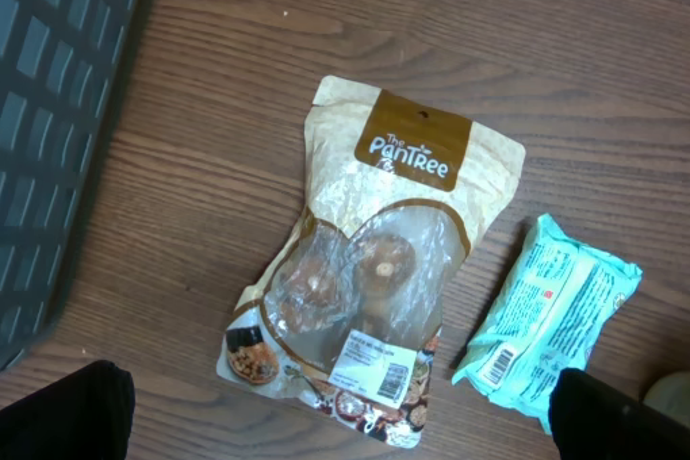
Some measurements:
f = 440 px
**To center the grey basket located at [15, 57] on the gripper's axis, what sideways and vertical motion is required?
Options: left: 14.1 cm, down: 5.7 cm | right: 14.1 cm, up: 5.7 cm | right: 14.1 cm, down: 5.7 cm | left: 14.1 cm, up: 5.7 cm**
left: 14.1 cm, up: 5.7 cm

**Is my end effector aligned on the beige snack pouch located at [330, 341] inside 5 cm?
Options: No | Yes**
No

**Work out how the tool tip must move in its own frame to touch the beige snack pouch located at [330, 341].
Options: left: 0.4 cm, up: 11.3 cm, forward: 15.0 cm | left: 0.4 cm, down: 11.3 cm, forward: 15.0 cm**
left: 0.4 cm, down: 11.3 cm, forward: 15.0 cm

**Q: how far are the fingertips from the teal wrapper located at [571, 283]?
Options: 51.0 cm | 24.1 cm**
24.1 cm

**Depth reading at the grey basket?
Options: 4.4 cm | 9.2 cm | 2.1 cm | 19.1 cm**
19.1 cm

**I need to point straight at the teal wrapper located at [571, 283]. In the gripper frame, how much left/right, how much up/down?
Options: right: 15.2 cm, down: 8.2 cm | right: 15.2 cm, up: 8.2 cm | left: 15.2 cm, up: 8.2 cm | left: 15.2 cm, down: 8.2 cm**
right: 15.2 cm, down: 8.2 cm

